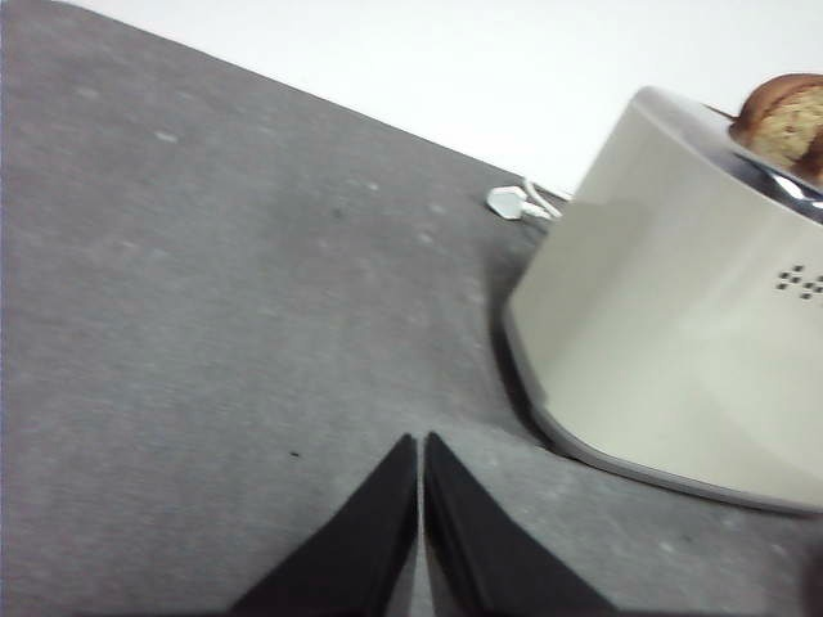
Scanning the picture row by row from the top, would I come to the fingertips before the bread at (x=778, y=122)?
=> No
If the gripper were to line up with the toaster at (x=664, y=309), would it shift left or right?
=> Right
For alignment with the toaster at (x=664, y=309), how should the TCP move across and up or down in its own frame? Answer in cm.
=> Right by 11.2 cm, down by 2.4 cm
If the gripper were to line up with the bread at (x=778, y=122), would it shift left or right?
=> Right
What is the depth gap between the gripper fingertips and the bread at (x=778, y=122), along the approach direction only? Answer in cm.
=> 22.8 cm
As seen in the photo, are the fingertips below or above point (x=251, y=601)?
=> Above
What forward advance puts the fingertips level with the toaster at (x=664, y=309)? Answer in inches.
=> 5.9 in
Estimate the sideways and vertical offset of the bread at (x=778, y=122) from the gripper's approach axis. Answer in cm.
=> Right by 19.2 cm, up by 5.5 cm
